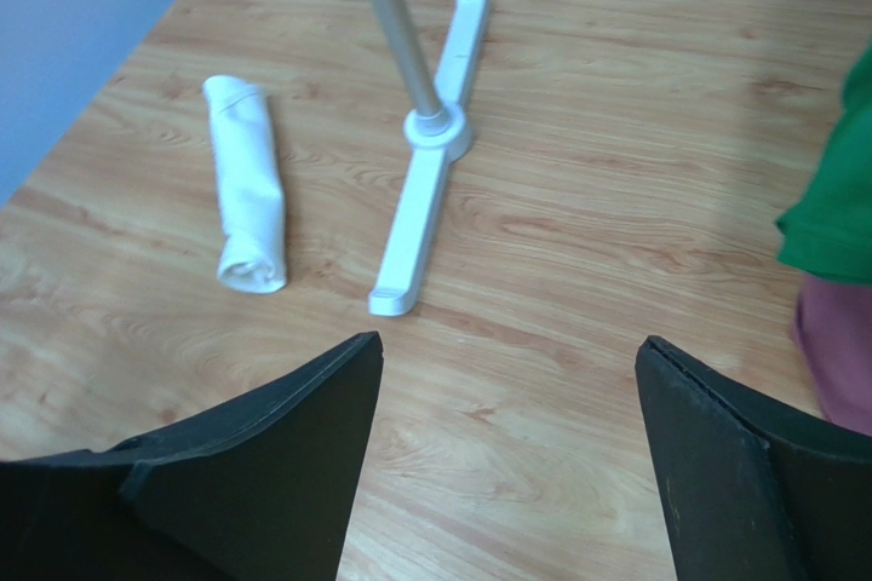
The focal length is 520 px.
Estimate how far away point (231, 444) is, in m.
0.07
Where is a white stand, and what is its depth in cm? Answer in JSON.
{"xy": [437, 130], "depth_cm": 46.0}
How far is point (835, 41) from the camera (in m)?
0.47
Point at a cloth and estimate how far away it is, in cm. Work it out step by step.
Pixel: (251, 199)
Opposite edges: (216, 186), (279, 181)
Apparent size = √((279 - 216)² + (186 - 181)²) = 63 px
Physical size ≈ 5.6 cm
Depth = focal length × physical size / apparent size = 520 × 5.6 / 63 = 46.2 cm
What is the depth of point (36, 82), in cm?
61.4
